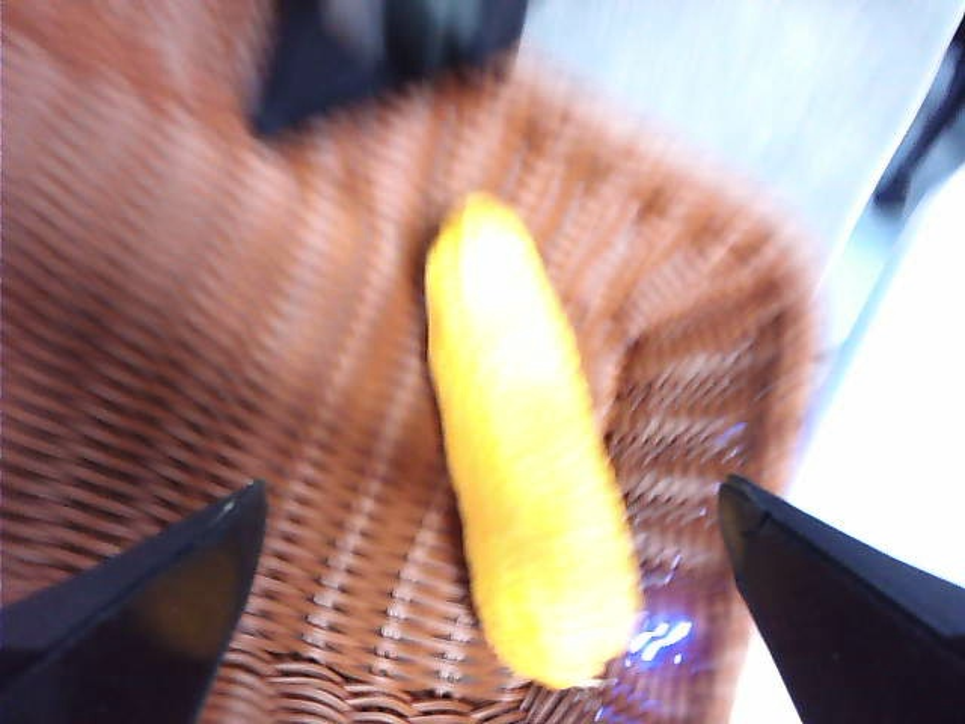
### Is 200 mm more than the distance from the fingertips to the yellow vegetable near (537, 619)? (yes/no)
Yes.

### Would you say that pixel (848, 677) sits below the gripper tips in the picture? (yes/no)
Yes.

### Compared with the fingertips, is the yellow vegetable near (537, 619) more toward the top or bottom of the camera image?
Bottom.

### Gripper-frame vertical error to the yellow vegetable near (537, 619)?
Down 75 mm.

